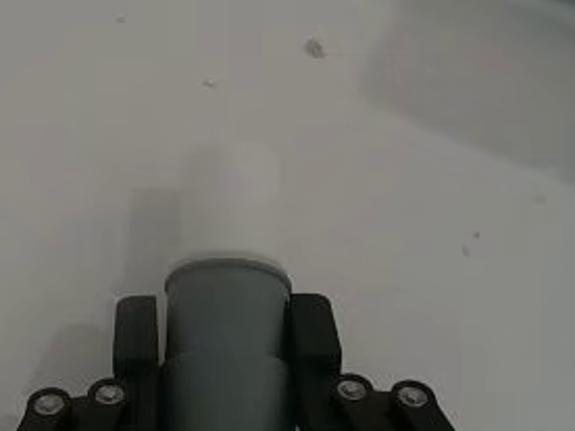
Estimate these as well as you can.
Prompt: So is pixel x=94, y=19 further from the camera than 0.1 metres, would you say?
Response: yes

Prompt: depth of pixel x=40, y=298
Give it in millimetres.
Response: Pixel x=40, y=298 appears at a camera distance of 190 millimetres.

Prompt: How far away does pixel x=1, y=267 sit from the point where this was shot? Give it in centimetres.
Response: In camera coordinates, pixel x=1, y=267 has a depth of 19.1 centimetres.

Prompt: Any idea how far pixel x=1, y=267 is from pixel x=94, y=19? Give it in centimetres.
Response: Going straight from pixel x=1, y=267 to pixel x=94, y=19 covers 8.0 centimetres.

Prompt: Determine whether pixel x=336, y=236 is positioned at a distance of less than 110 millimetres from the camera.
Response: no

